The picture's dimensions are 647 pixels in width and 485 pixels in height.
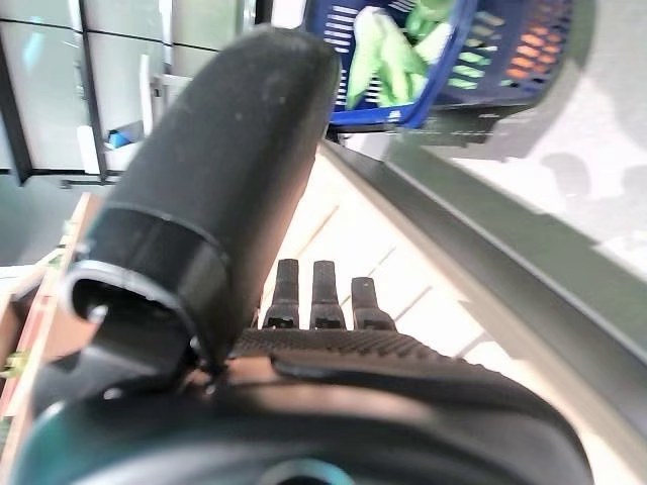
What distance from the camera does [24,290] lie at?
700 mm

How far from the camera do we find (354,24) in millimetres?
583
